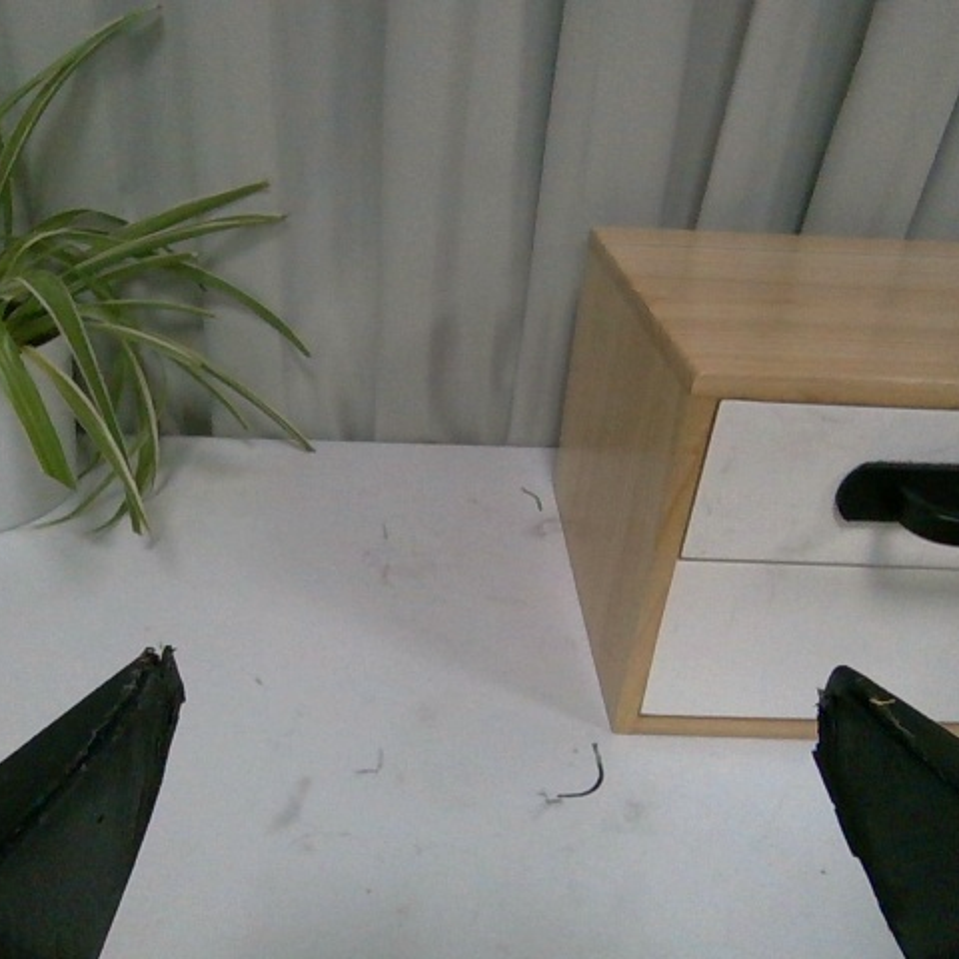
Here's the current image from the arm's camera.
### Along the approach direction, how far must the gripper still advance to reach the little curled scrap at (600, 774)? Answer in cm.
20.3cm

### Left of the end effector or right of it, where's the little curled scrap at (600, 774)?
right

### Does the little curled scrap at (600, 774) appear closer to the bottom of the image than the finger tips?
yes

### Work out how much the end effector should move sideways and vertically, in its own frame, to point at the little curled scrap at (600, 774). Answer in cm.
8.6cm right / 26.0cm down

